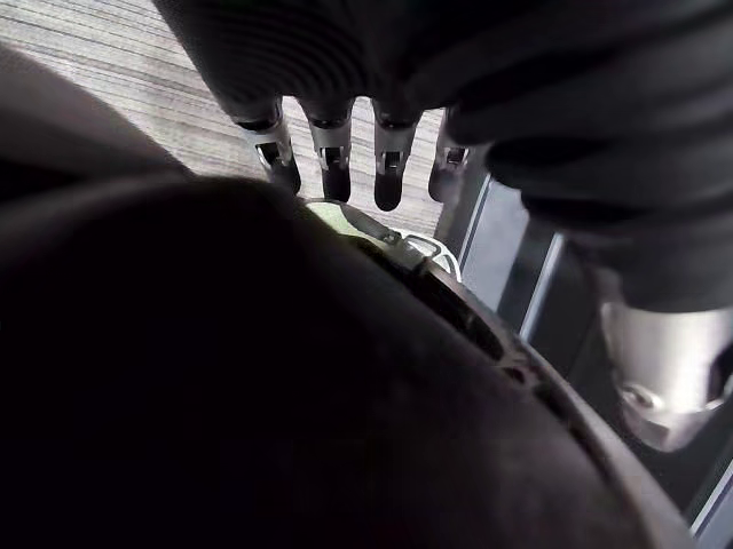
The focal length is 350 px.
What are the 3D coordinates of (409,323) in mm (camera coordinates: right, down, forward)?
(6, 8, 70)

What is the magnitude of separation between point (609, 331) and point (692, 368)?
1.8cm

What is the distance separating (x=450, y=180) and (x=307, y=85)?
8.1 cm

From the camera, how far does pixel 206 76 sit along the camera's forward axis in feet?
0.264

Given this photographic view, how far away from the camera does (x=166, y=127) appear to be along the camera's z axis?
20.45 inches

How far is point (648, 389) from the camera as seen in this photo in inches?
3.43

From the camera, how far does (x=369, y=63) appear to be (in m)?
0.069

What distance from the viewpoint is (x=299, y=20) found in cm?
6.3

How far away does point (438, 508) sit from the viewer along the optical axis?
49mm

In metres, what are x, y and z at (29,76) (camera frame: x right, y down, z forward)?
(-0.083, -0.050, 0.081)

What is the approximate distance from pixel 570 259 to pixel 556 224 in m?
0.635

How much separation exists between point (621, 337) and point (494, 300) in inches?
22.46

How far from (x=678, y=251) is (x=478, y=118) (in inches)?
1.69

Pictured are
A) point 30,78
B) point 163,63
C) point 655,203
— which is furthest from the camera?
point 163,63

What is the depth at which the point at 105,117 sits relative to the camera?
0.090 m

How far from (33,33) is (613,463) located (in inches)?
28.53

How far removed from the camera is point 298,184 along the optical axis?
0.169 meters

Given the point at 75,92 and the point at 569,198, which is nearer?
the point at 569,198

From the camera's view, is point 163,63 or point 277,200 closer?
point 277,200

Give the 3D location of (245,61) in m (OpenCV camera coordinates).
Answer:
(-0.028, -0.047, 0.073)

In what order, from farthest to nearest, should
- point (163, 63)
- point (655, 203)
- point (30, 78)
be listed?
point (163, 63), point (30, 78), point (655, 203)

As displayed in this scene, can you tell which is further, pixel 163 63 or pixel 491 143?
pixel 163 63

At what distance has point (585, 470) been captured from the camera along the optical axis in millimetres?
62
